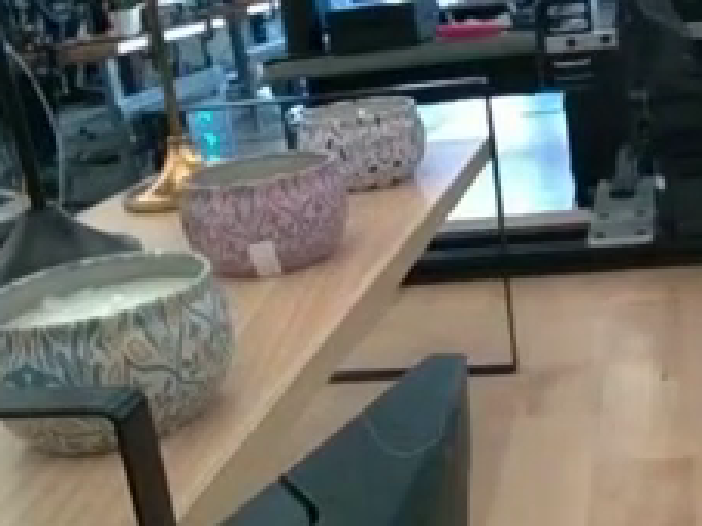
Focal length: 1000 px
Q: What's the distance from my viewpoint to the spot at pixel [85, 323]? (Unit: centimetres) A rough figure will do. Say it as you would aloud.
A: twenty-four centimetres
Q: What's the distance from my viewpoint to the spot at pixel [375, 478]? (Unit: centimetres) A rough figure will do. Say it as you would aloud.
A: eight centimetres
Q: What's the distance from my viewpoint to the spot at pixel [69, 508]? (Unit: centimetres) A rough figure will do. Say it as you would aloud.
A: twenty-four centimetres
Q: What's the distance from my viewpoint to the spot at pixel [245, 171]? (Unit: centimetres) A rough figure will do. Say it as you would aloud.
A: forty centimetres
